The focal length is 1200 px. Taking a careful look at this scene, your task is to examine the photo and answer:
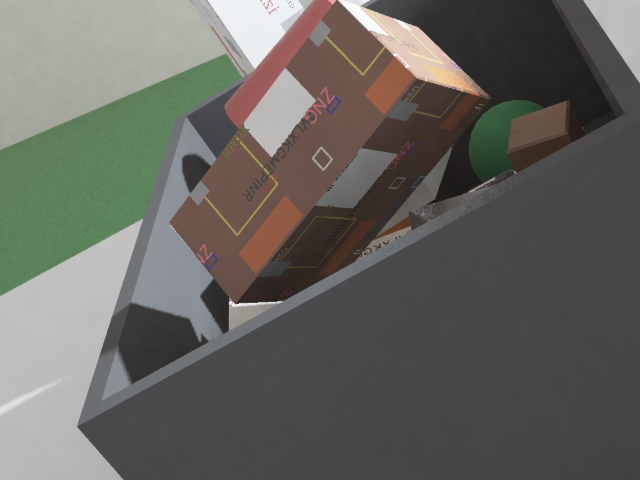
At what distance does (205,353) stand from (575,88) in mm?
454

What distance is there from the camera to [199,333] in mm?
721

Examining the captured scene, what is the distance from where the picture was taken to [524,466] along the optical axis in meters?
0.57

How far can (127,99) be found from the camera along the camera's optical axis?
15.954 feet

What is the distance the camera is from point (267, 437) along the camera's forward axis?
567 mm

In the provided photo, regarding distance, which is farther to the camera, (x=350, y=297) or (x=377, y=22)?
(x=377, y=22)

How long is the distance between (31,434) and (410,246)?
62.1 centimetres

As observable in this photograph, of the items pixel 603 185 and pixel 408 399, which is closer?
pixel 603 185

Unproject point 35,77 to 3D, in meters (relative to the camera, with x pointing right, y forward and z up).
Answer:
(-1.213, 5.099, 0.693)

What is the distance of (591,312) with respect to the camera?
53.5 centimetres

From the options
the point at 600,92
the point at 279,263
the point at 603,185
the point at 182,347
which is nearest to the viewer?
the point at 603,185

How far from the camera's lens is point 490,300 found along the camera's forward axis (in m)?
0.53

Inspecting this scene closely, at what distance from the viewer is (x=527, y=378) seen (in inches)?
21.69

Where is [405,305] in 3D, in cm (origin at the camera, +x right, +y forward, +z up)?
(3.8, 53.4, -2.9)

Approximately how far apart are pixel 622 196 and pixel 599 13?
0.61 metres

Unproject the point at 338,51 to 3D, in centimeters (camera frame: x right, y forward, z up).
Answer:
(0.9, 57.2, 9.0)

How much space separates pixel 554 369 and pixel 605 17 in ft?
1.95

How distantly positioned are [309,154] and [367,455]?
5.80 inches

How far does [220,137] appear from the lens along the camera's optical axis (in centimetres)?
91.6

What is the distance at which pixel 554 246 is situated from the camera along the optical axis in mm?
520

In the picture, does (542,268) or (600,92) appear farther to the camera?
(600,92)

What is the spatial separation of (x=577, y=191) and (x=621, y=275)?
1.84 inches

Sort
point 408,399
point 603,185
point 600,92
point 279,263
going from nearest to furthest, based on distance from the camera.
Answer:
point 603,185
point 408,399
point 279,263
point 600,92
